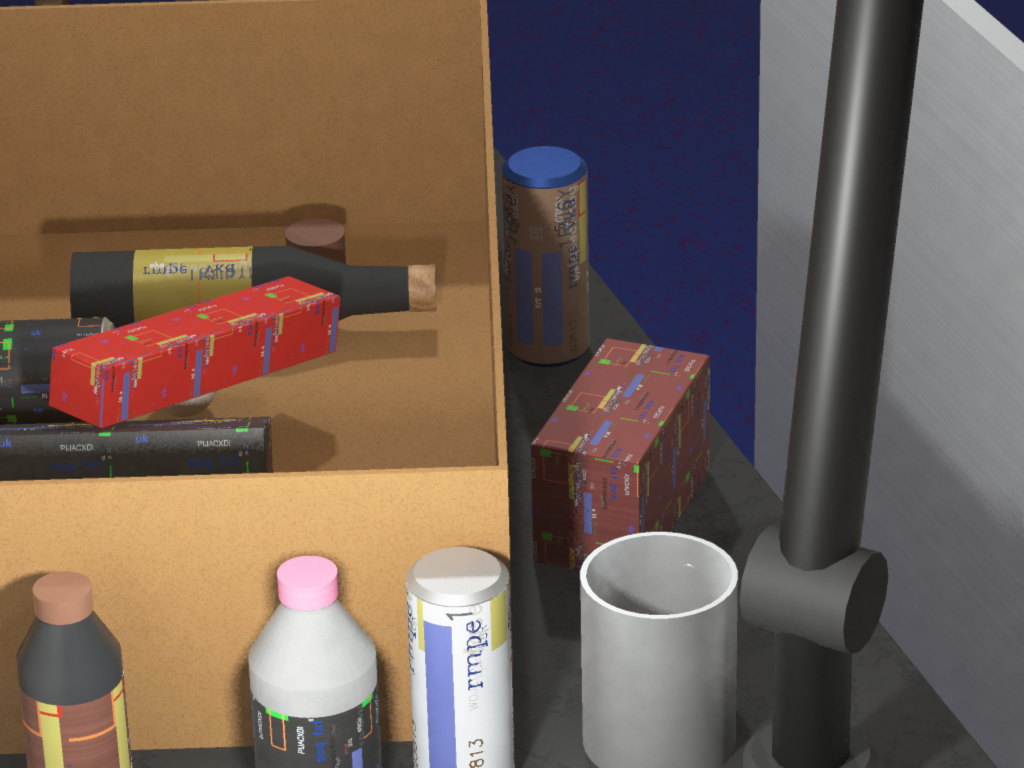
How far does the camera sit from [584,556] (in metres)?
2.109

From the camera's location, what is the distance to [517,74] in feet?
13.455

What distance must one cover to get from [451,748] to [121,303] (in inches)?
20.68

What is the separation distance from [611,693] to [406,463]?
341 millimetres

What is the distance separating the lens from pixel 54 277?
243.1cm

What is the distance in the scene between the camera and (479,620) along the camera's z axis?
1.861 m

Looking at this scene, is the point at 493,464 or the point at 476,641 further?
the point at 493,464

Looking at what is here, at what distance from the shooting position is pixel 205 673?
1.949 meters

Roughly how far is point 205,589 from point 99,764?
0.352 ft

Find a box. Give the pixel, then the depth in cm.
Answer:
(620, 450), 207.5 cm

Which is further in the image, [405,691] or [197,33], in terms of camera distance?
[197,33]

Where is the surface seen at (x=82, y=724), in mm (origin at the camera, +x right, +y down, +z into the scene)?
(-221, 175, 1878)

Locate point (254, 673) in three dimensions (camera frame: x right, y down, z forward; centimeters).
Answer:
(-12.9, 14.5, 183.5)

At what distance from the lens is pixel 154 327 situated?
84.99 inches

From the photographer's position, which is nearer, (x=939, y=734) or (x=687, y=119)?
(x=939, y=734)

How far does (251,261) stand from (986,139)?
512mm

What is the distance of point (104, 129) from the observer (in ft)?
8.027

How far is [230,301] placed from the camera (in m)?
2.211
